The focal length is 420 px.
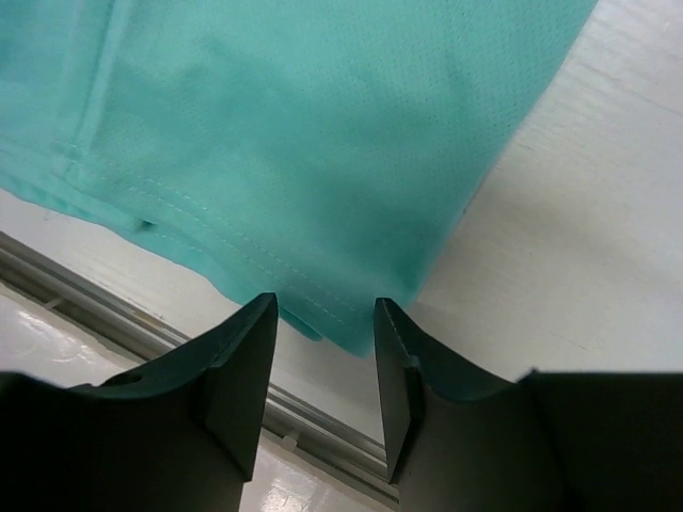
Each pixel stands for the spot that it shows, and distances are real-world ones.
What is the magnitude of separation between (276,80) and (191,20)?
3.2 centimetres

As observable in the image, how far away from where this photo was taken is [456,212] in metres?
0.140

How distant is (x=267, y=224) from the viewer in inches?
6.35

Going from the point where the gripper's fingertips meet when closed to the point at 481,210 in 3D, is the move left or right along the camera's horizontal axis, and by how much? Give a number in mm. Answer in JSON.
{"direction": "right", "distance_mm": 52}

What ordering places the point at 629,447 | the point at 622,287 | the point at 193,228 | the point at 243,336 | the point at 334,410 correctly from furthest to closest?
the point at 334,410, the point at 193,228, the point at 622,287, the point at 243,336, the point at 629,447

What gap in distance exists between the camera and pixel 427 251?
14.8cm

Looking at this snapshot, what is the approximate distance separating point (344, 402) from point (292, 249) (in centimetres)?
8.0

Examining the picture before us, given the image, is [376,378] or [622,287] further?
[376,378]

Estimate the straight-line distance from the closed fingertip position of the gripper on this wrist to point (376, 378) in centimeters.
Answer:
5.1

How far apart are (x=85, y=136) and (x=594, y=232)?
0.178 m

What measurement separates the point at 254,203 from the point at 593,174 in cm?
11.4

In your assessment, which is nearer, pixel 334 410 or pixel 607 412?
pixel 607 412

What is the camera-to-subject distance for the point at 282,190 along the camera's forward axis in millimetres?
155

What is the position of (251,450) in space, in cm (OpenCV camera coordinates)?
(-2.3, 4.8, 10.7)

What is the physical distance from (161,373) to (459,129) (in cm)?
10.6

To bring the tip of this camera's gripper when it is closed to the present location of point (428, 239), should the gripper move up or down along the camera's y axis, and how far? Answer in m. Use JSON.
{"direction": "up", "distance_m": 0.025}

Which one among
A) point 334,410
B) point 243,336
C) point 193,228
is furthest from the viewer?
point 334,410

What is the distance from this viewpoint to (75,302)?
8.87 inches

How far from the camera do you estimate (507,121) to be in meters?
0.125

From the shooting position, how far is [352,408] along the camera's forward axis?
0.194 m

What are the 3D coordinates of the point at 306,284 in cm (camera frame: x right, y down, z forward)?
(-1.4, 0.9, 16.4)

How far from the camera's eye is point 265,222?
16.1 centimetres

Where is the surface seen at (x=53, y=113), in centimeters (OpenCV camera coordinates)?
(-11.4, -5.9, 16.3)

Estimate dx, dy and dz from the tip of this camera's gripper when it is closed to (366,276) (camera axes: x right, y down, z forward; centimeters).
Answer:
(1.6, -1.1, 0.9)

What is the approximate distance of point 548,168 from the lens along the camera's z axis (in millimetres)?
127

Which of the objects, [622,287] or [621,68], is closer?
[621,68]
